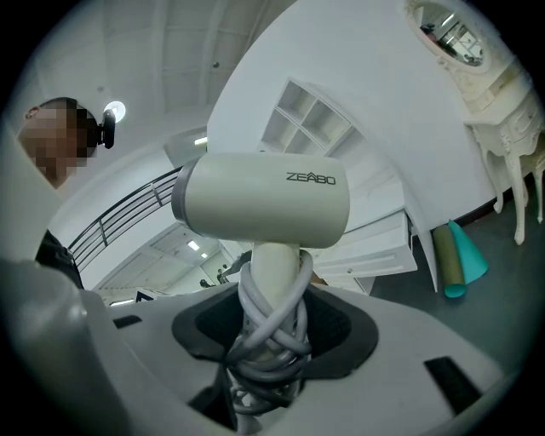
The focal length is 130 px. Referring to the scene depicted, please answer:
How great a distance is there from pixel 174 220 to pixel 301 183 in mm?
2792

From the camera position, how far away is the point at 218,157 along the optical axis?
9.0cm

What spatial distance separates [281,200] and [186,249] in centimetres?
481.9

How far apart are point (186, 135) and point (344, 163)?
4436mm

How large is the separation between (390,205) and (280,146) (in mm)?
1267

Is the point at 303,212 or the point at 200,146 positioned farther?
the point at 200,146

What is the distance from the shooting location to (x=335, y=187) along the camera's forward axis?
81 millimetres

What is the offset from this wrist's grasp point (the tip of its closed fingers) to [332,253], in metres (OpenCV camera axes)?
(0.448, 0.211, 0.790)

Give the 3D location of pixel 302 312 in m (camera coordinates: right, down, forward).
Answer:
(0.021, 0.069, 0.081)

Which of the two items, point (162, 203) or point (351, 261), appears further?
point (162, 203)

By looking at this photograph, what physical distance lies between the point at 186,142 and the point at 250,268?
4.921m

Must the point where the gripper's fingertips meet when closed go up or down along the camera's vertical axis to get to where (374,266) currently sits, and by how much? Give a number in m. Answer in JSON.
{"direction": "down", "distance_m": 0.158}

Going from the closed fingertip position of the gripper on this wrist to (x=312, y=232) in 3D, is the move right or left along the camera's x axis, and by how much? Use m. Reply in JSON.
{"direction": "right", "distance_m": 0.034}

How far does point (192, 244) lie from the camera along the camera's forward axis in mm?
3326

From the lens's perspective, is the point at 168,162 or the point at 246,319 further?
the point at 168,162

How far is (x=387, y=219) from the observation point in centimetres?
57.8

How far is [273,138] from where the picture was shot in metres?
1.389

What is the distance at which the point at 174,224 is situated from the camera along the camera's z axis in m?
2.119

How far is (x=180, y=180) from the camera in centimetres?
8.4

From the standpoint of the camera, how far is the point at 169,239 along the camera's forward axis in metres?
2.712

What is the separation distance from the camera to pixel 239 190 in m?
0.080

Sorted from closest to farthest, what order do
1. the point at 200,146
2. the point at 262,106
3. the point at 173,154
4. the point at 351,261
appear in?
the point at 351,261
the point at 262,106
the point at 173,154
the point at 200,146

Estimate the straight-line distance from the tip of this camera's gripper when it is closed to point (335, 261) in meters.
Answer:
0.653

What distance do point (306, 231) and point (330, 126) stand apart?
4.278 feet

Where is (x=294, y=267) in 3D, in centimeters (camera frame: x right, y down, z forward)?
(1.5, 3.7, 9.2)

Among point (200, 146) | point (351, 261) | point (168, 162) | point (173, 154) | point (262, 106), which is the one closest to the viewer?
point (351, 261)

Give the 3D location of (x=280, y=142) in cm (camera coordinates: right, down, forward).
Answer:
(8.3, -91.0, 141.5)
